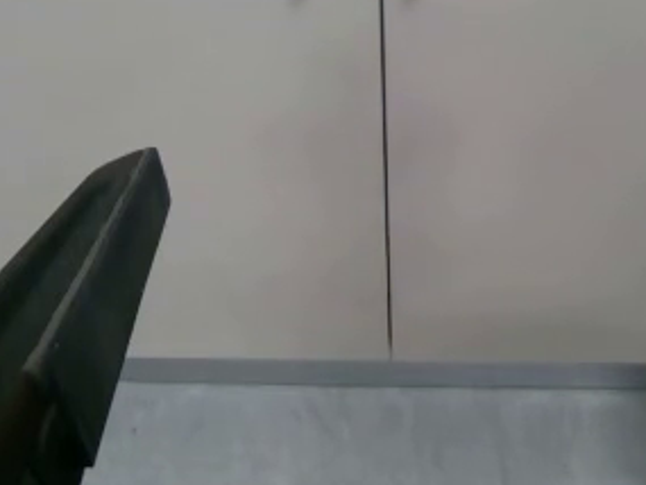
> Estimate the true distance between the spot at (x=64, y=96) and the spot at (x=357, y=264).
Roughly 290 mm
> Okay, the spot at (x=316, y=366) versus the spot at (x=357, y=264): which one's closer to the camera?
The spot at (x=357, y=264)
> Tell me which of the spot at (x=252, y=284) and the spot at (x=377, y=26) sits nearer to the lens.
The spot at (x=377, y=26)
